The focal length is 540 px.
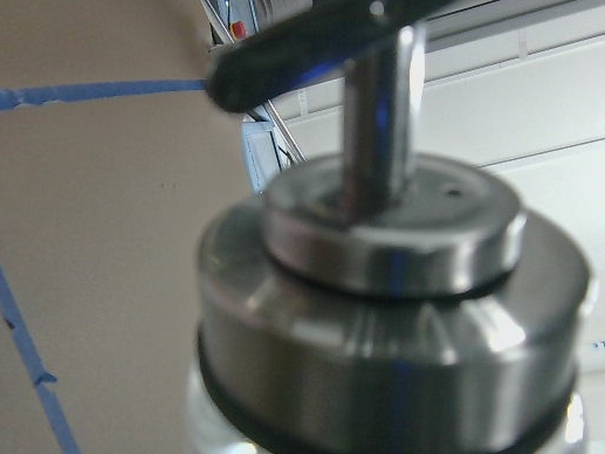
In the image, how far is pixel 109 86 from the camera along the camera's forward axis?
0.373 metres

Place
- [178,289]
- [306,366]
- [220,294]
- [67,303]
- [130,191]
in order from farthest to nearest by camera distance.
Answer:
[178,289], [130,191], [67,303], [220,294], [306,366]

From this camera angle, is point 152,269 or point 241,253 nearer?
point 241,253

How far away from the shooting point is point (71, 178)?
311mm

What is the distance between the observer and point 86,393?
28.0 centimetres

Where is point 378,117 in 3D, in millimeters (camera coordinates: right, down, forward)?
(27, -38, 191)

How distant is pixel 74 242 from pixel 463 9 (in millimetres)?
414

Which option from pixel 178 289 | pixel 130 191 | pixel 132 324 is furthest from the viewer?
pixel 178 289

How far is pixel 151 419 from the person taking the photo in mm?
333

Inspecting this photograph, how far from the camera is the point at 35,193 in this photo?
0.277m

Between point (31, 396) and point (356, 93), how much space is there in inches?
7.74

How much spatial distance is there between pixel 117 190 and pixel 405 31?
0.779 feet

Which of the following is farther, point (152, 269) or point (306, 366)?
point (152, 269)

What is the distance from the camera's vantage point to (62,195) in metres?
0.299

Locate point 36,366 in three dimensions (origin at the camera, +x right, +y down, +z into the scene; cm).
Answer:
(-12.4, 6.5, 25.1)

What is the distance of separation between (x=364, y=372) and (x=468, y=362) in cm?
3.8

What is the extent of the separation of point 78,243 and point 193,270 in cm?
14.0

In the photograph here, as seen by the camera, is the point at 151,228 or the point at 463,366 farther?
the point at 151,228

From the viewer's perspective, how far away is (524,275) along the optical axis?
246 millimetres

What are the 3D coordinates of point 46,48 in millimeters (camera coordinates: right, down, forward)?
(-147, -103, 315)

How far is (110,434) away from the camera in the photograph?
0.292 m

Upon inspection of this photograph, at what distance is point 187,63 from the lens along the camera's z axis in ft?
1.709

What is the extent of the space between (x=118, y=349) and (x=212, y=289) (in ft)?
0.423
